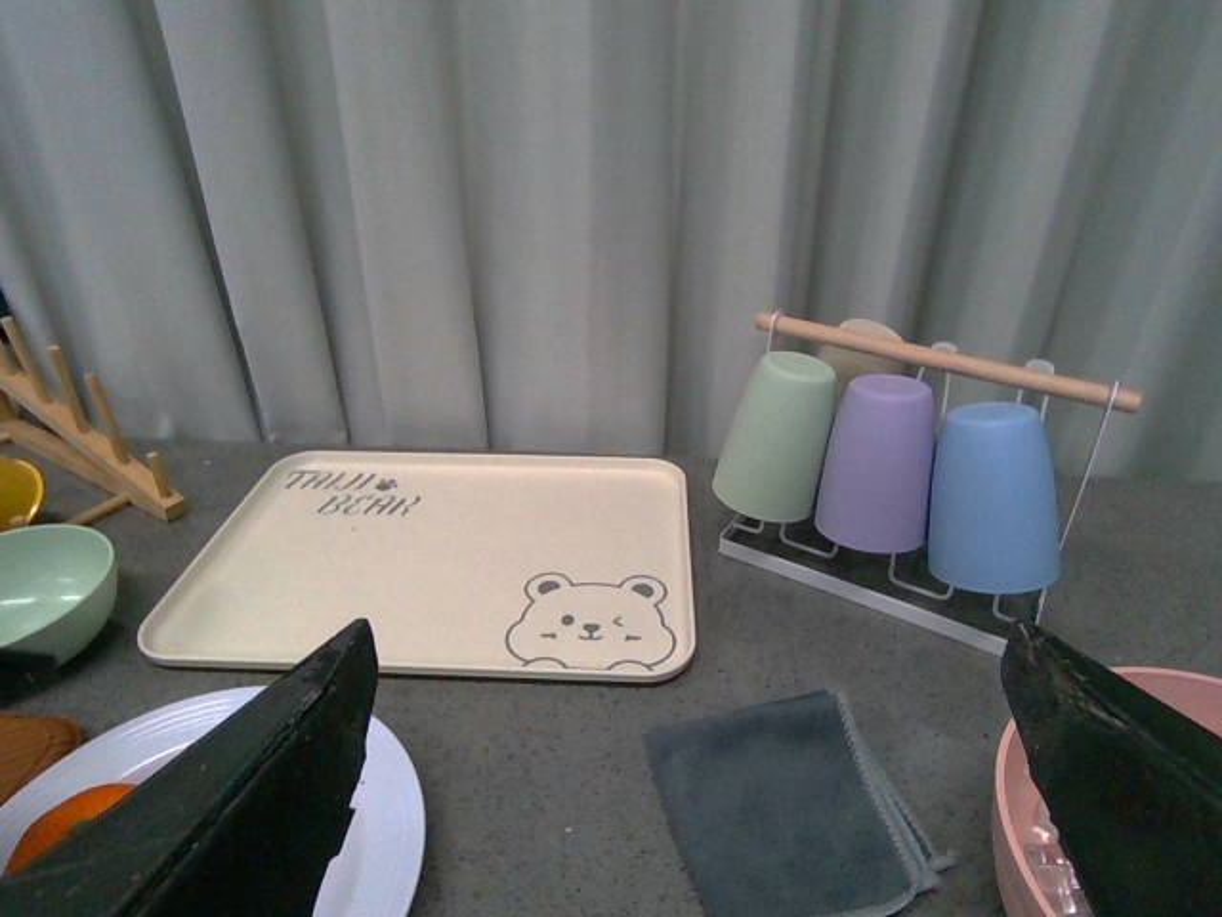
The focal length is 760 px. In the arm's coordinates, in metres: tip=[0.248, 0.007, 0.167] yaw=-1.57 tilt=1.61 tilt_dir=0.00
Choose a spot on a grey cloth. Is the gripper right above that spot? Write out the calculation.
Grey cloth: at (791, 826)
Going straight down, the gripper lands: below the image
Offset right in the image ~ 0.079 m
Offset up in the image ~ 0.180 m
Image right, in the arm's axes = (cos(yaw), sin(yaw)) = (cos(-1.57), sin(-1.57)) = (0.001, -1.000)
Image up, in the arm's axes = (-sin(yaw), cos(yaw)) = (1.000, 0.001)
Move = offset right * image right + offset up * image up = 0.079 * (0.001, -1.000) + 0.180 * (1.000, 0.001) = (0.180, -0.079) m
Target = tip + move = (0.248, 0.007) + (0.180, -0.079) = (0.428, -0.072) m
Distance to move = sqrt(0.180**2 + (-0.079)**2) = 0.197 m
Lined up (within 0.02 m)? 0.197 >= 0.02, so no
